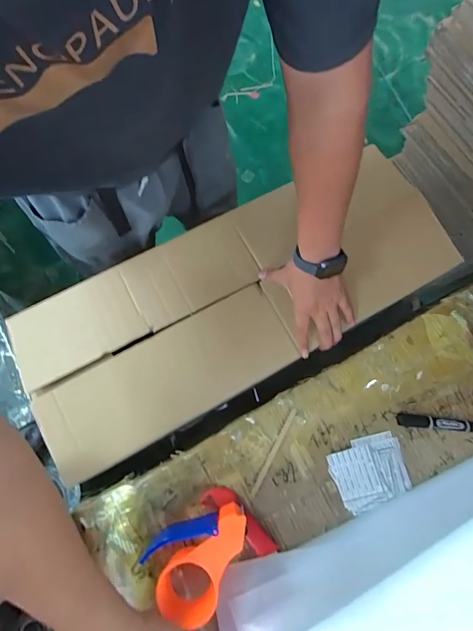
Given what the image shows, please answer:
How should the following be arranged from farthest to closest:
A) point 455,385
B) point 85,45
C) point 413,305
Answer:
point 413,305 → point 455,385 → point 85,45

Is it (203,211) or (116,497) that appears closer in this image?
(116,497)

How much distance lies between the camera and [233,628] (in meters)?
0.561

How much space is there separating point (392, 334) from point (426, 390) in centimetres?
10.5

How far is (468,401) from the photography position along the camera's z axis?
0.647 metres

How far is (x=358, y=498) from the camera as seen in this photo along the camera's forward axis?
60.8 cm

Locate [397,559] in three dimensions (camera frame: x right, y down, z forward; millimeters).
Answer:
(235, 356, 584)

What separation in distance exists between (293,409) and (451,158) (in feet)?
2.584

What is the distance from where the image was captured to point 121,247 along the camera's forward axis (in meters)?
0.749

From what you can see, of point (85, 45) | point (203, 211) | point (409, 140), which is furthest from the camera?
point (409, 140)

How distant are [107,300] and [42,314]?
0.115m

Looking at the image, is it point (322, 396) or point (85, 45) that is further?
point (322, 396)

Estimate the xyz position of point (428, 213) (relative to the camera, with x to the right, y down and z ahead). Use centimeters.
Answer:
(35.9, -19.5, 70.7)

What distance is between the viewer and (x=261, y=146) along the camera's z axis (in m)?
1.569

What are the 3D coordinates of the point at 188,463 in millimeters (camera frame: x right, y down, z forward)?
(-78, 230, 604)

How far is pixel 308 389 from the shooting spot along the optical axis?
0.640 metres

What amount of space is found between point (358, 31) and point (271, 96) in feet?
5.039

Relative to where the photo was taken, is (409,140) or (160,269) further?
(409,140)

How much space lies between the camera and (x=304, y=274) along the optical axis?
60.0 centimetres

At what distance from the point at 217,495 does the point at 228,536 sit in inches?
2.64

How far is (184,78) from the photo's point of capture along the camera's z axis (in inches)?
12.54

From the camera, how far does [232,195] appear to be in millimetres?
827

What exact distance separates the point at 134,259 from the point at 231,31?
46.6cm
